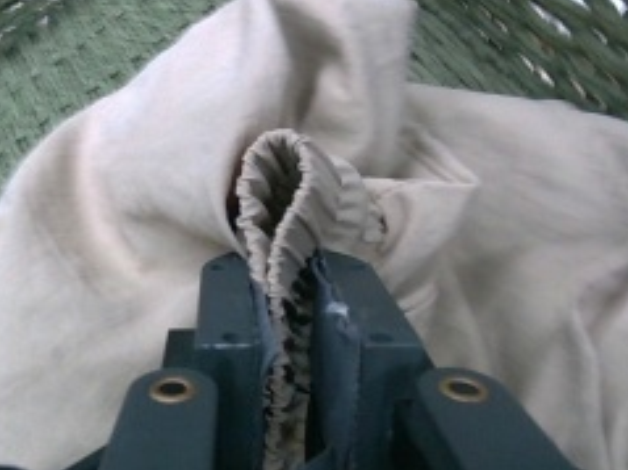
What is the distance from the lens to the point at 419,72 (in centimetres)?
23.1

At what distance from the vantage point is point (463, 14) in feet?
0.781

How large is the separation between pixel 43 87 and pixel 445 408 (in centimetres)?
24.9

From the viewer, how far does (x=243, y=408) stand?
7.5 cm

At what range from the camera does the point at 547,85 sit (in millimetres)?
223

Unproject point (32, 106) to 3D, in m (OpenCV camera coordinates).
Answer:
(-0.130, -0.060, 0.249)

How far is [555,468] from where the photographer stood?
60mm

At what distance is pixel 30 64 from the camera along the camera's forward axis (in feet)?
0.848

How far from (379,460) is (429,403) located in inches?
0.58

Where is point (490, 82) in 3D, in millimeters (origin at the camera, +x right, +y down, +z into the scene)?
(64, -57, 226)

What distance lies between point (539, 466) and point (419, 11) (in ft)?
0.710

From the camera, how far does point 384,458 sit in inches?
3.02

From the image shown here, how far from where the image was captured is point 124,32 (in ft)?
0.847

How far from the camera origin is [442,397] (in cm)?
6.9

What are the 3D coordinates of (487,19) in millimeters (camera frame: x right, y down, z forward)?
(66, -83, 234)
